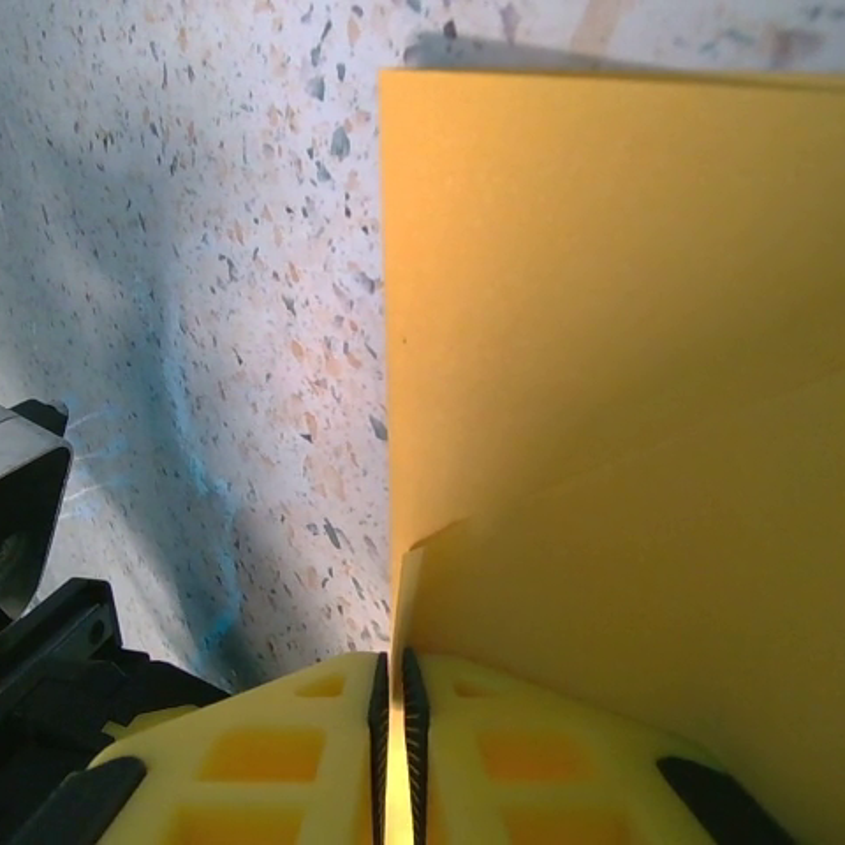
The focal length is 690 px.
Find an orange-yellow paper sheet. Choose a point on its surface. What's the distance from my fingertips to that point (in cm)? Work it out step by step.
Where the fingertips would meet: at (398, 685), depth ~ 9.3 cm
Orange-yellow paper sheet: at (669, 289), depth ~ 5.2 cm
Ahead = object depth - fingertip depth = 5.2 - 9.3 = -4.1 cm
Right of the fingertips ~ 2.0 cm
Down from the fingertips ~ -4.5 cm
Distance = sqrt(ahead**2 + right**2 + down**2) = sqrt((-4.1)**2 + 2.0**2 + (-4.5)**2) = 6.4 cm
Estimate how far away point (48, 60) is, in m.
0.149
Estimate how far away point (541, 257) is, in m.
0.060
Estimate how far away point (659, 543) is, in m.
0.060
